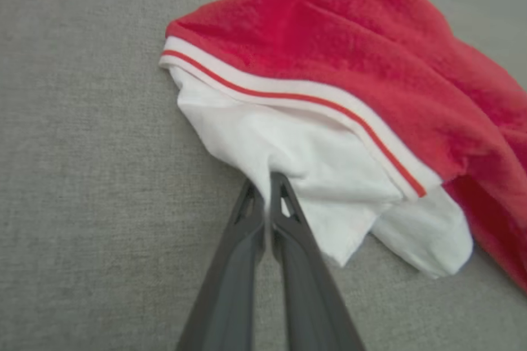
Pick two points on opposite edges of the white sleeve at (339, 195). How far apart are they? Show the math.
Real size ≈ 15.7 cm
Opposite edges: (177, 96), (459, 269)
Size in the image = √((459 − 177)² + (269 − 96)²) = 331 px
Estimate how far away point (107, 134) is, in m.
0.126
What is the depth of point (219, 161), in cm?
13.6
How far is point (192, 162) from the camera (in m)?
0.132
